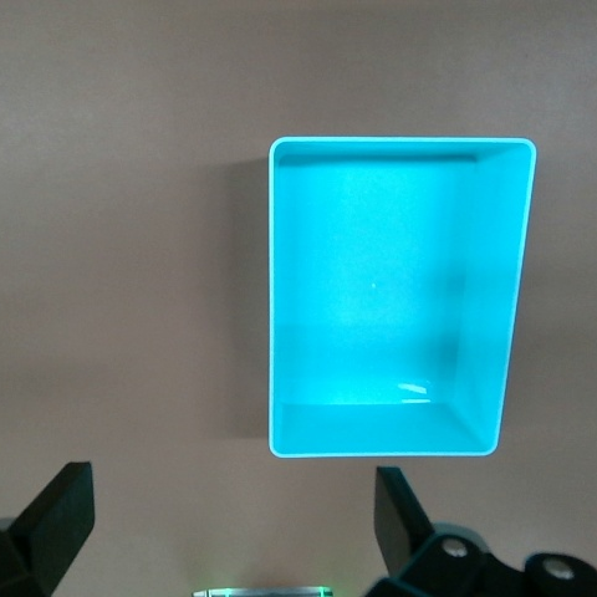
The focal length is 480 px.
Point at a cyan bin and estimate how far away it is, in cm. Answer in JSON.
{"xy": [485, 299], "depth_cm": 47.1}
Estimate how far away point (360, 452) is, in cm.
45.7
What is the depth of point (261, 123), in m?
0.468
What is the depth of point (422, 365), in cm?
52.9
